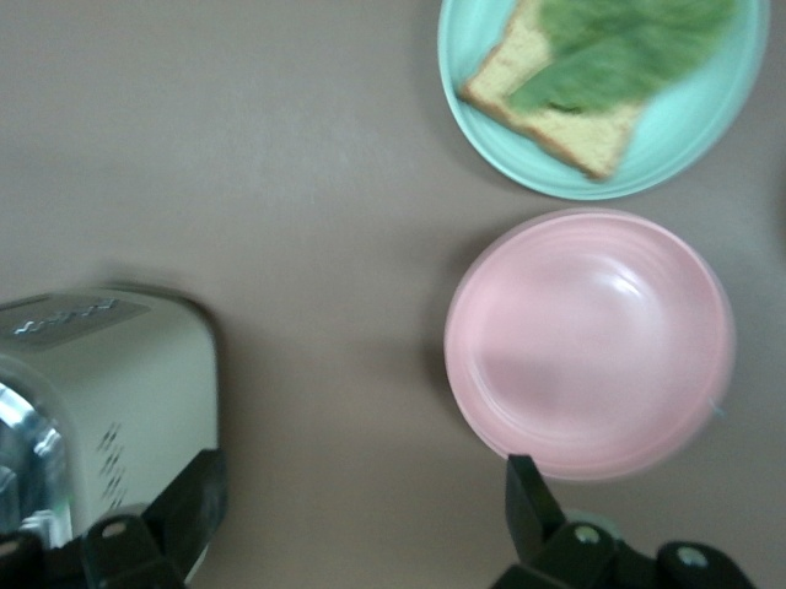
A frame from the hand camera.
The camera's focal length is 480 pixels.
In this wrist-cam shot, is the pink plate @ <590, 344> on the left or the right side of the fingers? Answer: right
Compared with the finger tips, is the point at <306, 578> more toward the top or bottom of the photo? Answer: bottom
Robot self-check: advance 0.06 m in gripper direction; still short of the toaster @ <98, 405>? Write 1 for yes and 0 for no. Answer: 1
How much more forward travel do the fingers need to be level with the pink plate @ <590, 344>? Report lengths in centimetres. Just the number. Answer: 20.2
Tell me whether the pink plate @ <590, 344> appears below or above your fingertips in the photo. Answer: above
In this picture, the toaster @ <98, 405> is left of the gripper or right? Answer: left
